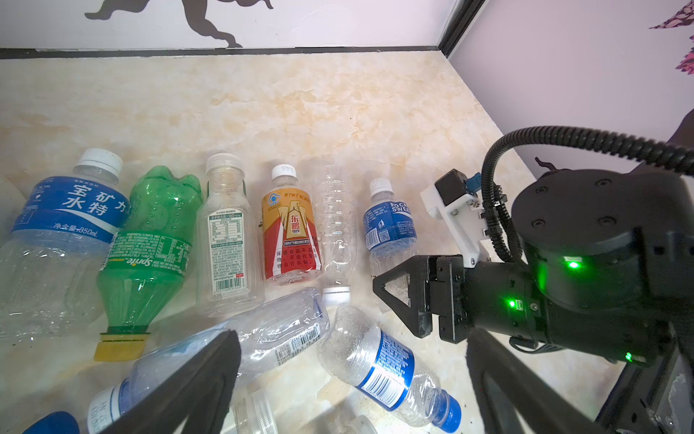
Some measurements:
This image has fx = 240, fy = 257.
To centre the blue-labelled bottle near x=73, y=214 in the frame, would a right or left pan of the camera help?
left

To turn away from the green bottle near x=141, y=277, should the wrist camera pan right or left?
right

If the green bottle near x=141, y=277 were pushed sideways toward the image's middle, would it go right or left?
right

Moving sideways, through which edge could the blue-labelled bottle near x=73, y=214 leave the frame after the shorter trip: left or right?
left

